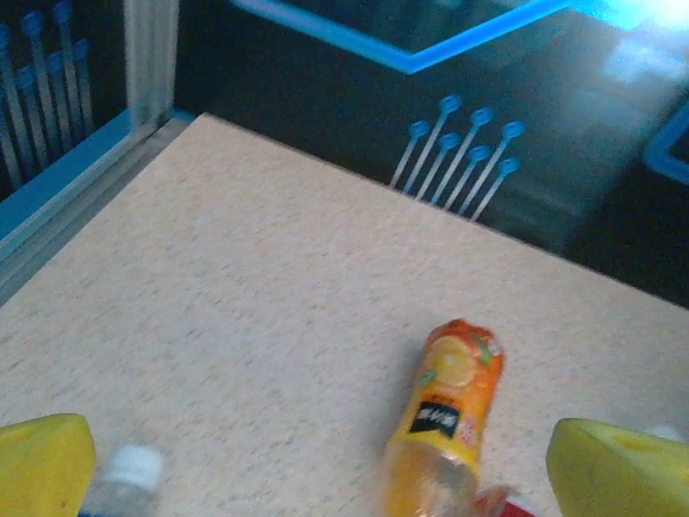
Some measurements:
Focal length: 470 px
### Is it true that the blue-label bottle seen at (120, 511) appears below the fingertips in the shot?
yes

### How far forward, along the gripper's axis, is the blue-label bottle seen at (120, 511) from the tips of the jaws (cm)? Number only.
8.1

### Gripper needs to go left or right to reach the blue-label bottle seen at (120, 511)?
left

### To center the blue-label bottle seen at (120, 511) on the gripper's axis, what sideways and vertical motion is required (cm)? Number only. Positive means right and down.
(-9.9, +14.0)

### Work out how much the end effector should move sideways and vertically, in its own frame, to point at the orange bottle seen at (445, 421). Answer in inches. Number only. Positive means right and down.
(+3.4, +6.3)

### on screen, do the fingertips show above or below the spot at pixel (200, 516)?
above

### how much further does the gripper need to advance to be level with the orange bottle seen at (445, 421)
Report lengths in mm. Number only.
166

